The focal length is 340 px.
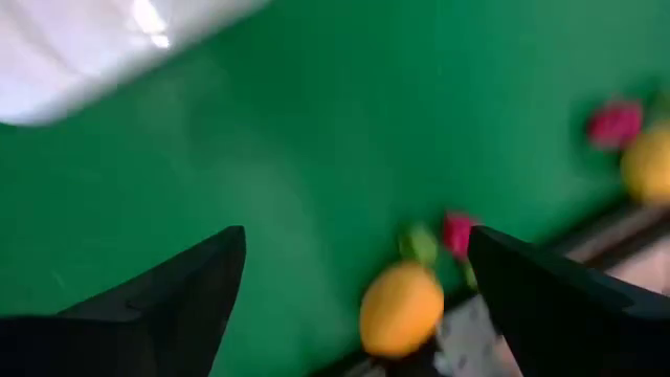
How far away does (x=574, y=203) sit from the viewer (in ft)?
1.068

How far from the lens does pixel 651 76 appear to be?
0.952 ft

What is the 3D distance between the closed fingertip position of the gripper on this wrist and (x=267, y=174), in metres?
0.148

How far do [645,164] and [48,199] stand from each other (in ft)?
1.517

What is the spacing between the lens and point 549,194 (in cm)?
31.3

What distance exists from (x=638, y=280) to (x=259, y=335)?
0.420m

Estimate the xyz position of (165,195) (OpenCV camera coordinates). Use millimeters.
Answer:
(-115, 4, 232)

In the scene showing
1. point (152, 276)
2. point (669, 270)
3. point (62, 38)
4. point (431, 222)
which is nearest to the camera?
point (152, 276)

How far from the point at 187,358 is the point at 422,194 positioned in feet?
0.767

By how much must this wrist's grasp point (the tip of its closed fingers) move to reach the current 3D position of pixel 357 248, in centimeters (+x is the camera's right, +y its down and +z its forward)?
(0.9, 3.1, 17.7)

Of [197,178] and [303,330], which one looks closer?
[197,178]

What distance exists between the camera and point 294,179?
0.249 meters

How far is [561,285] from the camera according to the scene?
7.2 cm

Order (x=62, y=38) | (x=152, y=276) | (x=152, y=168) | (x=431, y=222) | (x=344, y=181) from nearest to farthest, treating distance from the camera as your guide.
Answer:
(x=152, y=276) → (x=62, y=38) → (x=152, y=168) → (x=344, y=181) → (x=431, y=222)

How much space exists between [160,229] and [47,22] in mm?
136

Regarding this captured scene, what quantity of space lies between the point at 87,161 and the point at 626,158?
43.5 centimetres

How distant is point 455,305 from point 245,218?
0.216 meters

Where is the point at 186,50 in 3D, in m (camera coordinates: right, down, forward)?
(-0.088, -0.083, 0.201)

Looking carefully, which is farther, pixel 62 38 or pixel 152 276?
pixel 62 38

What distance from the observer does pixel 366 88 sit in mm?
235

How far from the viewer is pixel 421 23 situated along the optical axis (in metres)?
0.227

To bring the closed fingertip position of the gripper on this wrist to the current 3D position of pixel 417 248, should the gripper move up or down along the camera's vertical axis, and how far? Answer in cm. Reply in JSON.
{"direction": "down", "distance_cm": 3.1}

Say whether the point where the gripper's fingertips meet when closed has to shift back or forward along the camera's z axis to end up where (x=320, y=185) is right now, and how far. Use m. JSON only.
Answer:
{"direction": "forward", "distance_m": 0.146}

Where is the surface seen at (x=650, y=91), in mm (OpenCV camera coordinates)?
(279, -86, 296)

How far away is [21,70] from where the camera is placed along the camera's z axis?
0.184m

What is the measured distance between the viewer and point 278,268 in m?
0.277
